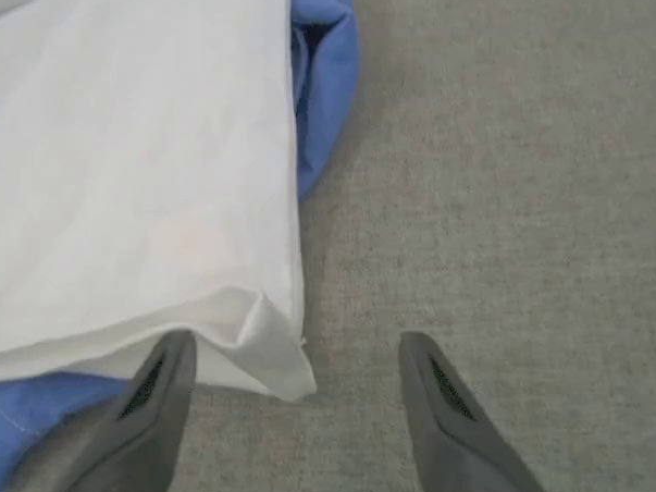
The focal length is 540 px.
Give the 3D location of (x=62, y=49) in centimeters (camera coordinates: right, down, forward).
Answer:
(-10.1, -7.5, 20.2)

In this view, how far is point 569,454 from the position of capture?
117mm

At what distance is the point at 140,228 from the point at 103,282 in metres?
0.019

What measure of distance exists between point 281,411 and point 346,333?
0.087 ft

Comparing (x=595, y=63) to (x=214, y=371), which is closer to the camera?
(x=214, y=371)

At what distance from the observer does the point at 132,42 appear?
0.192 metres

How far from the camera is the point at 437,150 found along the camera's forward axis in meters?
0.175

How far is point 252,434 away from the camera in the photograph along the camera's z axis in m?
0.132

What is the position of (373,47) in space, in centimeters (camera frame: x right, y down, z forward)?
(1.7, -7.8, 21.7)

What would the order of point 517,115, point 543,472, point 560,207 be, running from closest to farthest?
point 543,472 → point 560,207 → point 517,115

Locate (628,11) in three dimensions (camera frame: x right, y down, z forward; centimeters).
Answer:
(10.8, -8.5, 20.3)

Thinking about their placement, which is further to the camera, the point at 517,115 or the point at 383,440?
the point at 517,115

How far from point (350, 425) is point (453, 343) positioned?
33 mm

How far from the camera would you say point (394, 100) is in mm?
194

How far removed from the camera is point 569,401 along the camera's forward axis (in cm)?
12.3

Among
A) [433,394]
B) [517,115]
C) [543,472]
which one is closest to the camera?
[433,394]

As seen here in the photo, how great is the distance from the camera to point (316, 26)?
0.601 feet

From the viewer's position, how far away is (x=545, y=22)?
20.7cm

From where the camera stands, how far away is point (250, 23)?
6.91 inches

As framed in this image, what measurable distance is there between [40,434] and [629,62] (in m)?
0.216

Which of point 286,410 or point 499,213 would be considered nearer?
point 286,410

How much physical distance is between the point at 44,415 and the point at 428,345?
10.6 centimetres

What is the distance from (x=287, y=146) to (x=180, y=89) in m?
0.049
